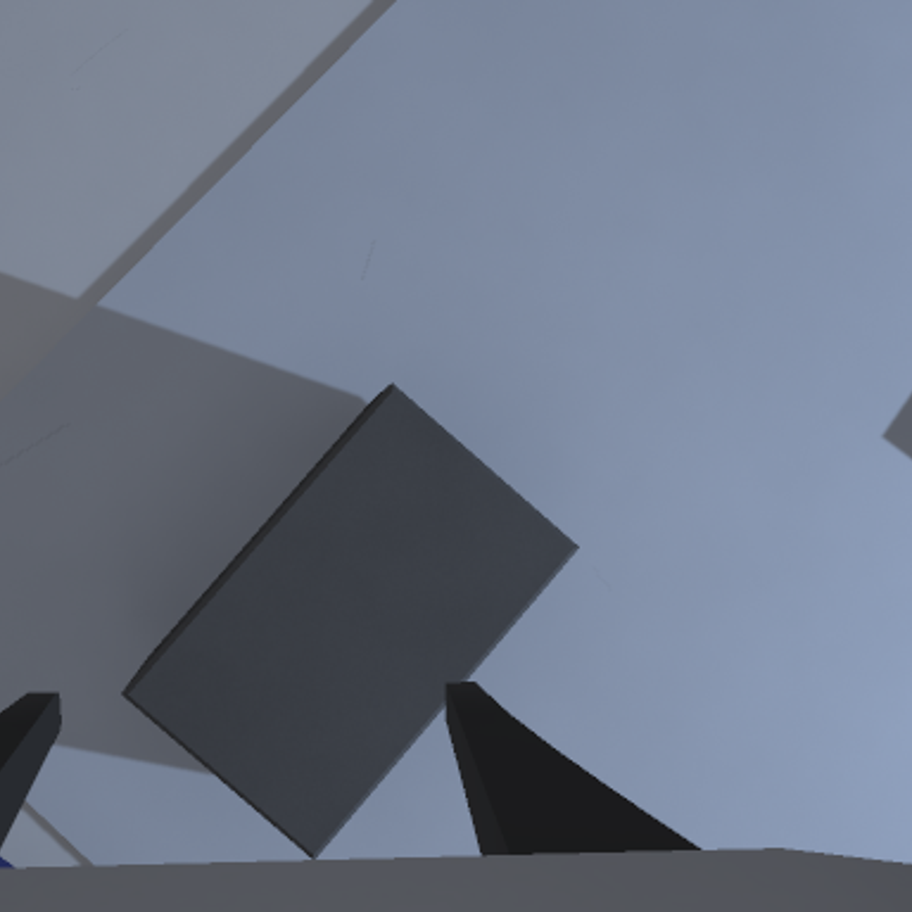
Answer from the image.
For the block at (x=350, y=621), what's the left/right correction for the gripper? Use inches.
right 0.6
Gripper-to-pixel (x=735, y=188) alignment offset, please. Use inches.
right 4.6, up 3.1
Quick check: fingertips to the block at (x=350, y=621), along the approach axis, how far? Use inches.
2.7
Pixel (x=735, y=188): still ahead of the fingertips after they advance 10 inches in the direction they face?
nope
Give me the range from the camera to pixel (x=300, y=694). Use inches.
8.1
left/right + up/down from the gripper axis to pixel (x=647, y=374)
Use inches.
right 3.7, up 1.3
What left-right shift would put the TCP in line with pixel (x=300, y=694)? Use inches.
right 0.2
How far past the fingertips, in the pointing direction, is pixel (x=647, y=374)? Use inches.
5.0
